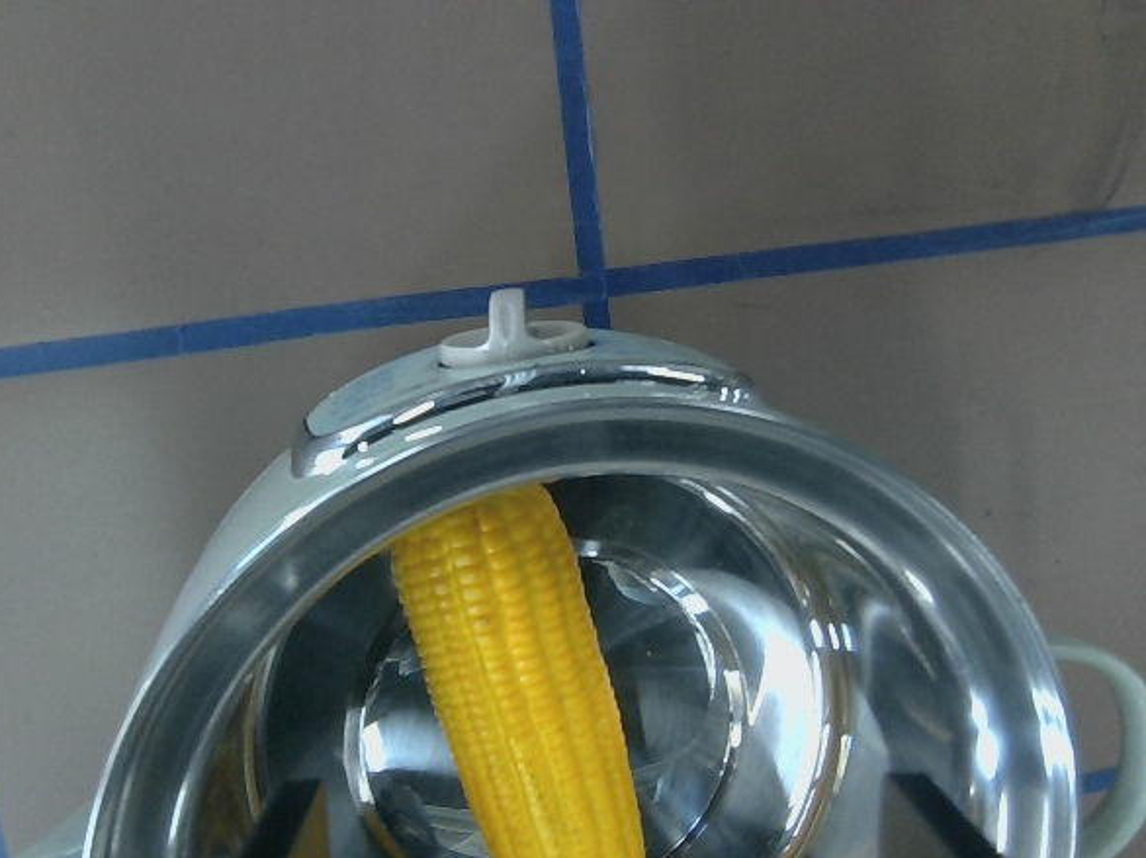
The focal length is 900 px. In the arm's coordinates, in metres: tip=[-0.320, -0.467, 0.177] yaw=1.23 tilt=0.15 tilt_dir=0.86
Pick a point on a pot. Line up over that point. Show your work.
Pot: pixel (808, 634)
Going straight down, the gripper lands at: (530, 642)
Offset right in the picture ≈ 0.093 m
Offset up in the picture ≈ -0.014 m
Picture right, in the arm's axes = (cos(yaw), sin(yaw)) = (cos(1.23), sin(1.23)) = (0.334, 0.942)
Picture up, in the arm's axes = (-sin(yaw), cos(yaw)) = (-0.942, 0.334)
Move = offset right * picture right + offset up * picture up = 0.093 * (0.334, 0.942) + (-0.014) * (-0.942, 0.334) = (0.044, 0.083) m
Goal = tip + move = (-0.320, -0.467) + (0.044, 0.083) = (-0.276, -0.384) m
Distance to move = sqrt(0.044^2 + 0.083^2) = 0.094 m
Lined up before moving (within 0.02 m)? 0.094 >= 0.02, so no
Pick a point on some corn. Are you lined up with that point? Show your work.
Corn: pixel (487, 575)
Going straight down, the gripper lands at: (530, 642)
Offset right in the picture ≈ -0.011 m
Offset up in the picture ≈ 0.018 m
Picture right, in the arm's axes = (cos(yaw), sin(yaw)) = (cos(1.23), sin(1.23)) = (0.334, 0.942)
Picture up, in the arm's axes = (-sin(yaw), cos(yaw)) = (-0.942, 0.334)
Move = offset right * picture right + offset up * picture up = -0.011 * (0.334, 0.942) + 0.018 * (-0.942, 0.334) = (-0.021, -0.004) m
Goal = tip + move = (-0.320, -0.467) + (-0.021, -0.004) = (-0.341, -0.471) m
Distance to move = sqrt((-0.021)^2 + (-0.004)^2) = 0.021 m
Lined up (within 0.02 m)? 0.021 >= 0.02, so no
